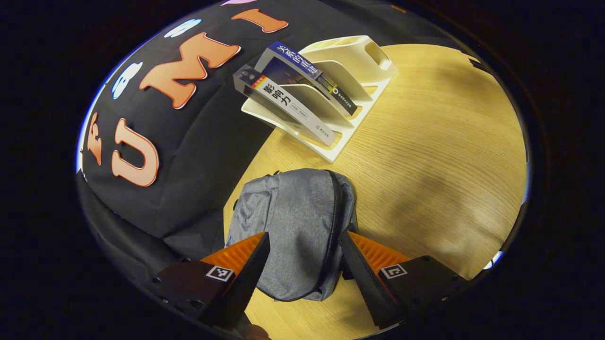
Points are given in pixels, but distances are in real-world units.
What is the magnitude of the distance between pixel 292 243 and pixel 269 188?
0.559 ft

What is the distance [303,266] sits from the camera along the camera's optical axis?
173 mm

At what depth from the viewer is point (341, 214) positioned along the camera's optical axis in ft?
0.65

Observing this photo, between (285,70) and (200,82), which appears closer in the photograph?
(285,70)

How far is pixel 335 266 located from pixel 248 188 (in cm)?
35.3

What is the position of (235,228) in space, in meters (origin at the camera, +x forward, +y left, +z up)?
(0.372, 0.190, -0.181)

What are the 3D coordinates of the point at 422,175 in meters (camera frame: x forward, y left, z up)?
(0.153, -0.158, -0.004)

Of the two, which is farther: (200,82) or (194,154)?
(194,154)

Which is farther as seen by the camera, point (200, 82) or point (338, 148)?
point (200, 82)

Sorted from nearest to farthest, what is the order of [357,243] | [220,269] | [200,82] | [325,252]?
[220,269] → [357,243] → [325,252] → [200,82]

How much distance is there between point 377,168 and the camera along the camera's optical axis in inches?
8.27

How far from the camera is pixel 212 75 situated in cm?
38.5

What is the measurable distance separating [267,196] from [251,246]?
0.724 ft

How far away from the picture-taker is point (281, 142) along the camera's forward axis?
0.52m

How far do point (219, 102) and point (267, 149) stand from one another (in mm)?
299

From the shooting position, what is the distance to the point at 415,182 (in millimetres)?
157

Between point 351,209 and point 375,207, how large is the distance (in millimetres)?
34

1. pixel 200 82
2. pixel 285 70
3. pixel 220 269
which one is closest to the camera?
pixel 220 269

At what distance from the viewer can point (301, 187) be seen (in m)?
0.26

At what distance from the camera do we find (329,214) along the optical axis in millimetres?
196

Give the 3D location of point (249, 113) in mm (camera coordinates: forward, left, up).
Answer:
(337, 132, 170)

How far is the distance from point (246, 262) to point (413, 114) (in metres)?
0.32

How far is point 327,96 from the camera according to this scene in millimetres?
275
